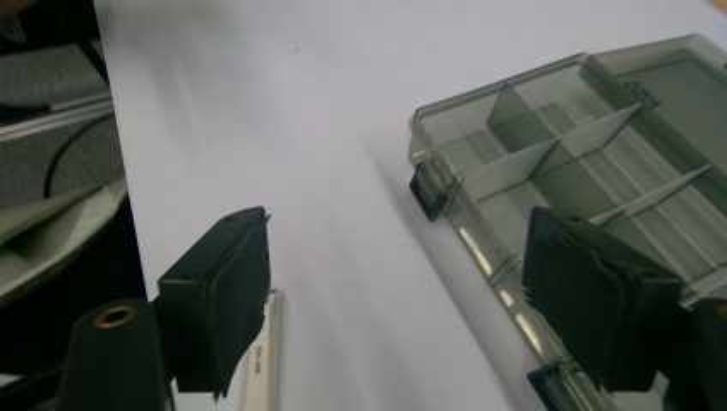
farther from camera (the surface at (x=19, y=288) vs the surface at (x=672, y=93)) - The surface at (x=672, y=93).
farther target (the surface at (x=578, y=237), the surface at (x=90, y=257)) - The surface at (x=90, y=257).
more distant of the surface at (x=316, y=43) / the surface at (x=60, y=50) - The surface at (x=60, y=50).
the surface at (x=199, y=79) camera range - 0.273 meters.
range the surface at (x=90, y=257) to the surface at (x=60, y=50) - 1.292 meters.
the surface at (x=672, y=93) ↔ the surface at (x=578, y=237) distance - 0.278 meters.
